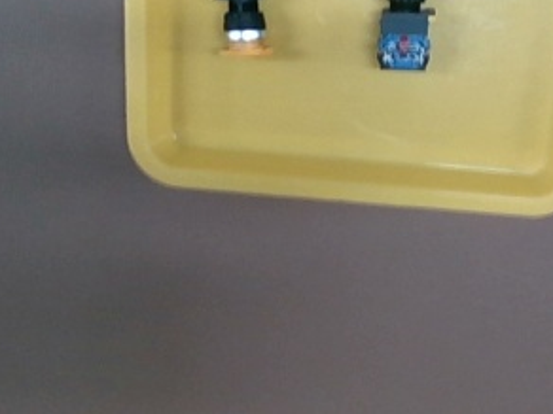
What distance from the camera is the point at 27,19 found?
56.6 cm

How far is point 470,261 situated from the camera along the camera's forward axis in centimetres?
56.2

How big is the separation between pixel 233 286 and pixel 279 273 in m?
0.039

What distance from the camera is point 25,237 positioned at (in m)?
0.625

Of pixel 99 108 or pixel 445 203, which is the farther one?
pixel 99 108

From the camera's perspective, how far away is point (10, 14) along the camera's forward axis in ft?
1.860

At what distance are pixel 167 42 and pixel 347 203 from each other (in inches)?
7.01

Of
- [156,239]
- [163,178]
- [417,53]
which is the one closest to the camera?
[417,53]

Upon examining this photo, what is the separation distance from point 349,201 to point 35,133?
0.246 metres

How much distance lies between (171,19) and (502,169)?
0.879ft

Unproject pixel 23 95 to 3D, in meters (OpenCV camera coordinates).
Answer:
(-0.187, -0.085, 0.586)

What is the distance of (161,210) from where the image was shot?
1.955 feet

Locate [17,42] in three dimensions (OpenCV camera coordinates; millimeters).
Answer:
(-188, -122, 573)

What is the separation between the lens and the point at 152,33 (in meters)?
0.537

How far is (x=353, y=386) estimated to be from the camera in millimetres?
615

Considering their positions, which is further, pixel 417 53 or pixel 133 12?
pixel 133 12

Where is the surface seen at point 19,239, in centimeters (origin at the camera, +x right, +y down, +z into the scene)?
(-20.1, 2.5, 62.6)

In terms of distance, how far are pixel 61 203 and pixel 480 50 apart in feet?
1.132

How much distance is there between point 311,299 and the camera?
59.7cm

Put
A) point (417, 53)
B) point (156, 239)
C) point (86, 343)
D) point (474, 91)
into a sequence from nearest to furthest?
point (417, 53), point (474, 91), point (156, 239), point (86, 343)

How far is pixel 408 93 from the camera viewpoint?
53.1 cm

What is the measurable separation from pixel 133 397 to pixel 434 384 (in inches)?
10.08

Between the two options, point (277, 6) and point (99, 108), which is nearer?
point (277, 6)
